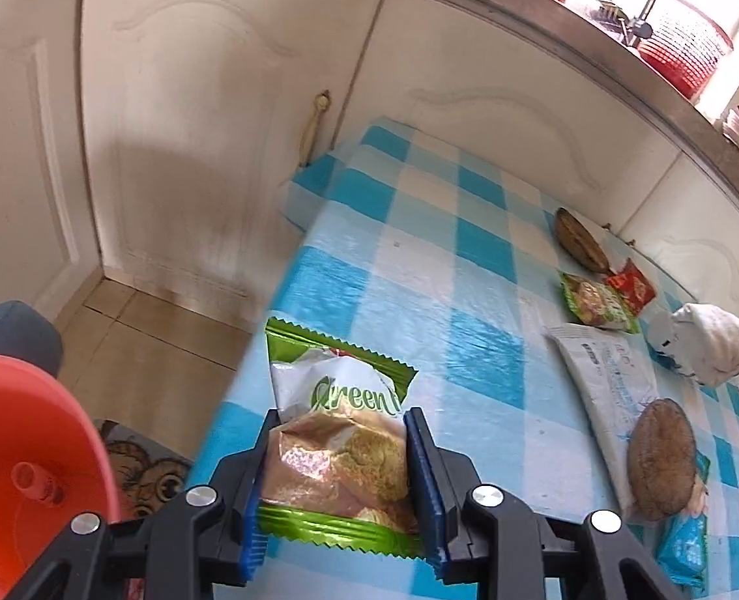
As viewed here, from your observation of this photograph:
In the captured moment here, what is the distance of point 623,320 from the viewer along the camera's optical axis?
290mm

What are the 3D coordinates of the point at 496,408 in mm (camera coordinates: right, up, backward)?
(72, -59, -209)

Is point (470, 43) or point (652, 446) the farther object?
point (470, 43)

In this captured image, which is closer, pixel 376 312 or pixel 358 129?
pixel 376 312

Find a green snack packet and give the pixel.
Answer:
(342,455)

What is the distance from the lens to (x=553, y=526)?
71 mm

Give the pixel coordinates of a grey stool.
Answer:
(0,331)

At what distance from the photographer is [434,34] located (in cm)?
35.4

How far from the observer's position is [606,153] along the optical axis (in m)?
0.40

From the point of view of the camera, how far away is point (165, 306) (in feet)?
2.69

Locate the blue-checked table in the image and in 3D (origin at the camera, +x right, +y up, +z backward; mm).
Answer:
[417,234], at (35, 48, -290)

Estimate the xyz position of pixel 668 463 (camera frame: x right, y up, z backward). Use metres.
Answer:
(0.192, -0.099, -0.185)

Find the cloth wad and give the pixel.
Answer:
(710,344)

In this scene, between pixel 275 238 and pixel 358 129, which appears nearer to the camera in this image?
pixel 358 129

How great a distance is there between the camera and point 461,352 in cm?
22.7

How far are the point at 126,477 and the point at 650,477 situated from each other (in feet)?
1.65

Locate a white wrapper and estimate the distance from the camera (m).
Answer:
(606, 377), 0.242 m

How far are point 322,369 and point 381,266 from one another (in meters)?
0.14

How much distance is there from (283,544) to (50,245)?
676 millimetres

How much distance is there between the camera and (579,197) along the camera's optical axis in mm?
456

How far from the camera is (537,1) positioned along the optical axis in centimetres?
28.7

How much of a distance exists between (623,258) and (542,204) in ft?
0.43
